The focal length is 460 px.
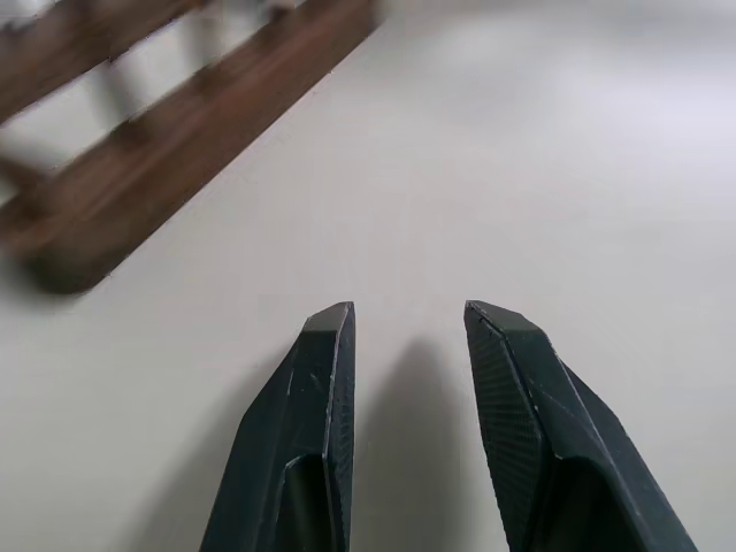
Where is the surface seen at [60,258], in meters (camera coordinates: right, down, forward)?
(-0.081, -0.005, 0.118)

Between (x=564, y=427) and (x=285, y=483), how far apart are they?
1.46 inches

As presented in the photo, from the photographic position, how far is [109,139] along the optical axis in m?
0.134

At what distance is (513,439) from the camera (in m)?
0.068

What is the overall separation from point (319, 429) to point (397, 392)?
4.4 cm

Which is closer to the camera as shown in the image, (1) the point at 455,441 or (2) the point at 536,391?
(2) the point at 536,391

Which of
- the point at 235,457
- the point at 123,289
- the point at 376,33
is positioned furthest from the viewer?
the point at 376,33

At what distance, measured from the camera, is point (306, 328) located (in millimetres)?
80

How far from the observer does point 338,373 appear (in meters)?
0.072

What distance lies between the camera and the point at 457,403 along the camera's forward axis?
100 millimetres

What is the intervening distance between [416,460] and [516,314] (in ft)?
0.115

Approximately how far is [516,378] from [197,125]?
0.128m

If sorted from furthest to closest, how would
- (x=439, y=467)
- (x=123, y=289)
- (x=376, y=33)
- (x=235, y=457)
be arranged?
(x=376, y=33) > (x=123, y=289) > (x=439, y=467) > (x=235, y=457)

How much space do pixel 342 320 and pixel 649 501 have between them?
0.052 metres

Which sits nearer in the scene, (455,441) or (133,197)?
(455,441)

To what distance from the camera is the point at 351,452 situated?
7.8cm

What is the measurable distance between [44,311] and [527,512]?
0.418 ft

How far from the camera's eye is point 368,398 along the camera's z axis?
4.00 inches

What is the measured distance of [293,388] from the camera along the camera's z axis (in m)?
0.068

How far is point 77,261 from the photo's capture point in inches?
4.77

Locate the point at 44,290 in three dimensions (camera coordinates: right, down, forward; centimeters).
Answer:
(-9.1, 0.3, 12.6)

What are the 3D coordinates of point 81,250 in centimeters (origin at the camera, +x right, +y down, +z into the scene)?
(-7.7, -0.8, 12.1)

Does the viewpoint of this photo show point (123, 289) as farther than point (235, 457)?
Yes
